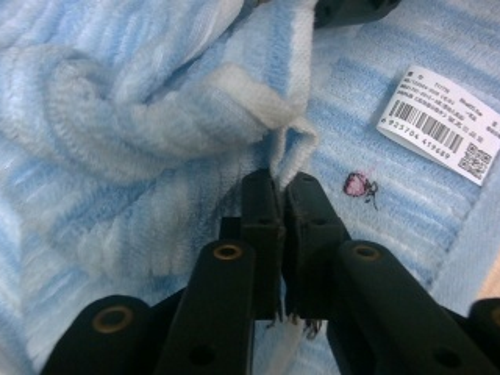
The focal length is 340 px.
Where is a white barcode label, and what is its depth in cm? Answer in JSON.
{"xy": [447, 127], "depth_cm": 11.0}
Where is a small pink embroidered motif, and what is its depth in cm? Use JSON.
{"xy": [355, 186], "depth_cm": 11.9}
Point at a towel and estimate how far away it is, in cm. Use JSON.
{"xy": [92, 102], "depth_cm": 9.3}
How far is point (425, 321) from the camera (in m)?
0.053
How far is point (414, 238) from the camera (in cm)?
11.6
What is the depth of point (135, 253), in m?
0.100
